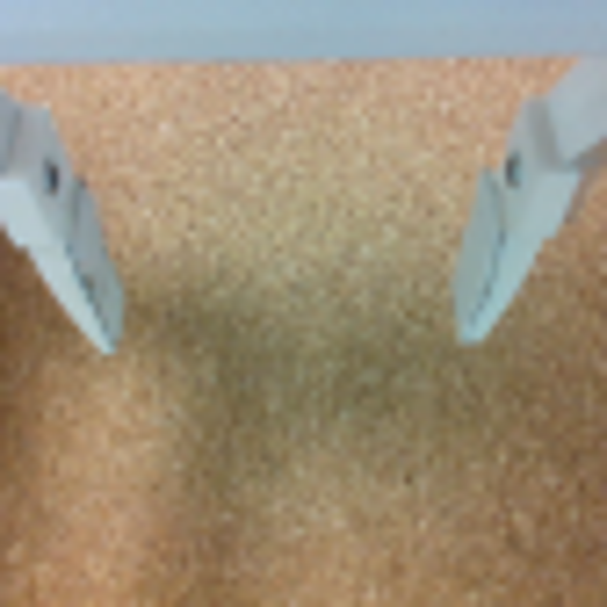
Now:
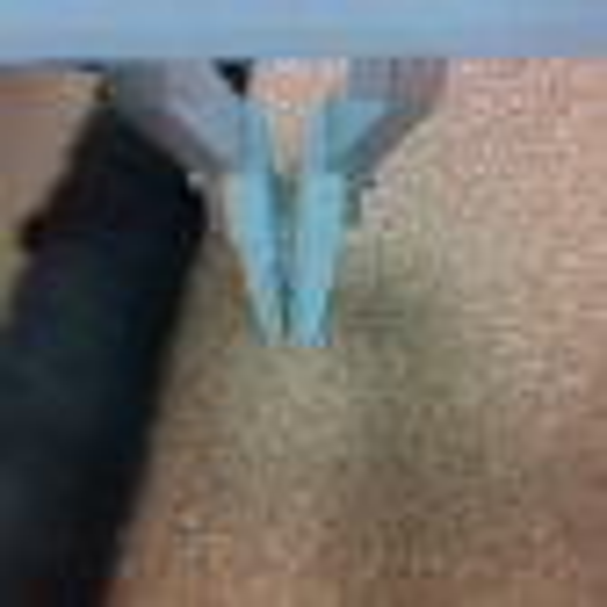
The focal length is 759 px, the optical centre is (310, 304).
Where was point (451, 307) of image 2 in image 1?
[257, 311]
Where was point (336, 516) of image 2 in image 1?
[154, 534]
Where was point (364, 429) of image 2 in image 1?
[178, 444]
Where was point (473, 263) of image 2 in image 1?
[276, 262]
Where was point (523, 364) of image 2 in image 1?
[322, 364]
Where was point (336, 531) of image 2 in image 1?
[154, 548]
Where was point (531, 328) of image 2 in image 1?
[329, 327]
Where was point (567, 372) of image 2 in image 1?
[361, 368]
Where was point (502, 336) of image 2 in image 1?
[303, 336]
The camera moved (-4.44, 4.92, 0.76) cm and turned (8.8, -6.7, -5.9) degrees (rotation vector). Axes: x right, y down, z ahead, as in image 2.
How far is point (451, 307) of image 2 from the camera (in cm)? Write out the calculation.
In image 1: (257, 311)
Lens distortion: small
Without the rotation = (257, 311) rotated by (-8.8, 6.7, 5.9) degrees = (339, 428)
Disparity in y = 428 - 307 = 121 px
Pixels from centre = 428 - 304 = 124 px
Depth = (focal length * move down - pixels from centre * move ahead) / disparity = (759 * 4.92 - 124 * 0.76) / 121 = (3734.28 - 94.24) / 121 = 3640.04 / 121 = 30.1 cm
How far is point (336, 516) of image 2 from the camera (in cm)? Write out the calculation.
In image 1: (154, 534)
Lens distortion: small
Without the rotation = (154, 534) rotated by (-8.8, 6.7, 5.9) degrees = (209, 649)
Disparity in y = 649 - 516 = 133 px
Pixels from centre = 649 - 304 = 345 px
Depth = (focal length * move down - pixels from centre * move ahead) / disparity = (759 * 4.92 - 345 * 0.76) / 133 = (3734.28 - 262.2) / 133 = 3472.08 / 133 = 26.1 cm
